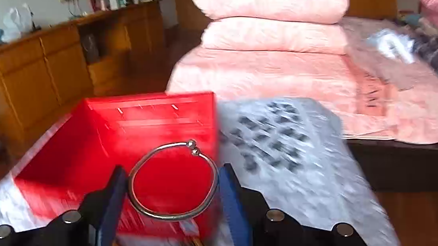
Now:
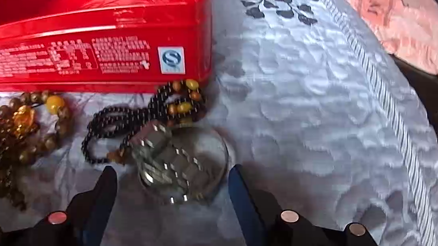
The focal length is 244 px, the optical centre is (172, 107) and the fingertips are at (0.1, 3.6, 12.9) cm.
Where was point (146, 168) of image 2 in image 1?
out of view
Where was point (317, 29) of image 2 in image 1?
[299, 174]
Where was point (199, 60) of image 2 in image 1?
[207, 221]
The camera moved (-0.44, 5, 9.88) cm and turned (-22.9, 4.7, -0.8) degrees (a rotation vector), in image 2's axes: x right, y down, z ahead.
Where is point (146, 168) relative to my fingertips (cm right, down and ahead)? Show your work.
Same point in image 1: out of view, so can't triangulate
Depth by eye ~ 11.5 cm
Right of the camera = (x - centre x) * depth / focal length = (146 - 172) * 11.5 / 244 = -1.2 cm
Down from the camera = (y - centre y) * depth / focal length = (168 - 107) * 11.5 / 244 = 2.9 cm
Offset = (right, down, depth) - fingertips = (-1.2, 2.9, 11.5) - (0.1, 3.6, 12.9) = (-1.3, -0.7, -1.4) cm
If I closed now, would that point be between the fingertips? maybe
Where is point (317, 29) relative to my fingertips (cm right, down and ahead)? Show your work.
Same point in image 1: (299, 174)
Lens distortion: too large to triangulate
Depth by eye ~ 20.5 cm
Right of the camera ~ 14.6 cm
Down from the camera ~ -7.9 cm
Offset = (right, down, depth) - fingertips = (14.6, -7.9, 20.5) - (0.1, 3.6, 12.9) = (14.5, -11.5, 7.6) cm
If I closed now, would that point be between the fingertips? no
